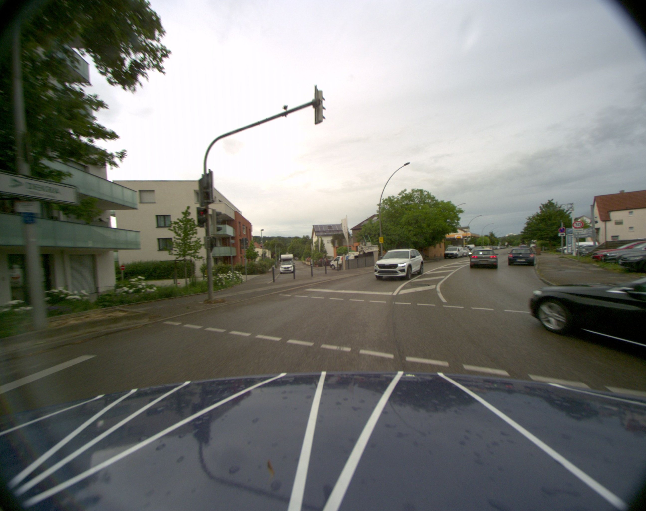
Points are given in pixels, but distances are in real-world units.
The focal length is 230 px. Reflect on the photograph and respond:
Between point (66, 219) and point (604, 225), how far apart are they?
7140 centimetres

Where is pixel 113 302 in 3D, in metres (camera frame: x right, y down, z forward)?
(-7.26, 1.54, 7.82)

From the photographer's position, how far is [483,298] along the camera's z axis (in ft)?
26.4

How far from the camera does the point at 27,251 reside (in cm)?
1086

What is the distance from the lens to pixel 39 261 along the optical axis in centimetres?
1262

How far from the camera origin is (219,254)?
29612mm

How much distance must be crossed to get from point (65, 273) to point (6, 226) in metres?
5.08

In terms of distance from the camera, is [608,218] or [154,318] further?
[608,218]

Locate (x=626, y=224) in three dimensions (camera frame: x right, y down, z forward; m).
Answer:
(55.69, -6.23, 41.76)

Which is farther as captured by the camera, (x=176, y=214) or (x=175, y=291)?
(x=176, y=214)

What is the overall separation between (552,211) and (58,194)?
56.7m

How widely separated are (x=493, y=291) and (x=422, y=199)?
26510 millimetres

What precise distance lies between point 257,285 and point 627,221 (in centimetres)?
6657

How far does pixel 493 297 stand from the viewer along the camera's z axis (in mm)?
8097

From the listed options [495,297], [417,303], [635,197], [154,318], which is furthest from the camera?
[635,197]

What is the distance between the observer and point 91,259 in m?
14.9

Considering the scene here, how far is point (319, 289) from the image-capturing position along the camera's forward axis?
418 inches

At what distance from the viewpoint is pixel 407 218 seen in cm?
2952

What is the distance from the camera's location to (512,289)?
31.5ft

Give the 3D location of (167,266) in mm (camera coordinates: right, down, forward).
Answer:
(-17732, 949, 25589)

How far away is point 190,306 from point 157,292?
2.28 meters

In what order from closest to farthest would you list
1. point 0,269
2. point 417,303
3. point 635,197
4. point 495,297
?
point 417,303, point 495,297, point 0,269, point 635,197

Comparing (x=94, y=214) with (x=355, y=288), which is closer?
(x=94, y=214)
